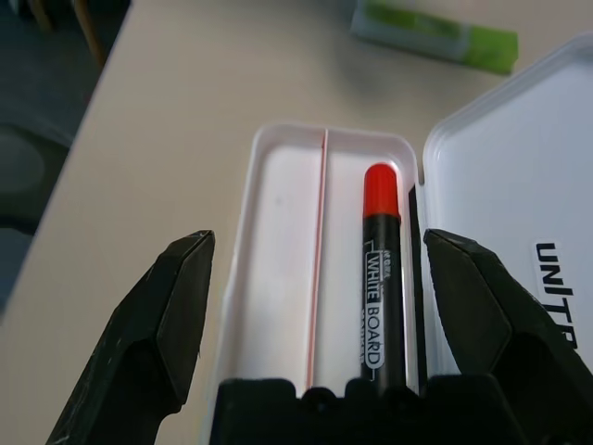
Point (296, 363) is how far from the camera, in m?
0.15 meters
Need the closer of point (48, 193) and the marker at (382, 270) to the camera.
The marker at (382, 270)
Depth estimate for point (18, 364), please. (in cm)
15 centimeters
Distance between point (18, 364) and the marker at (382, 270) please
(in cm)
16 centimeters
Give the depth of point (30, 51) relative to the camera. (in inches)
47 inches
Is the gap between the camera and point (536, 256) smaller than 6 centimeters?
No
